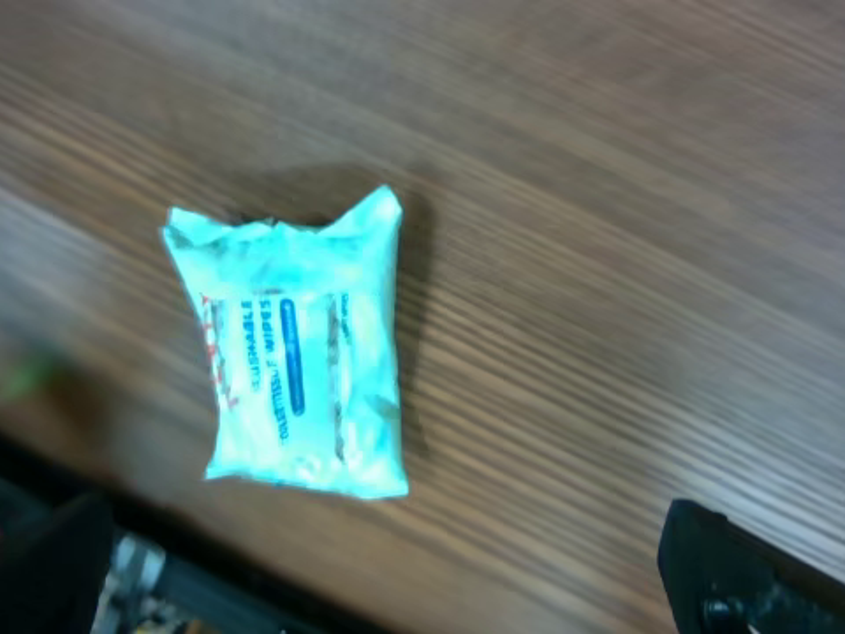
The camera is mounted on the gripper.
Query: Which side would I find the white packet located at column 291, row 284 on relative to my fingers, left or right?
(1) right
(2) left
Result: 2
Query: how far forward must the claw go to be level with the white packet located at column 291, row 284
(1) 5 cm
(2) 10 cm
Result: 2
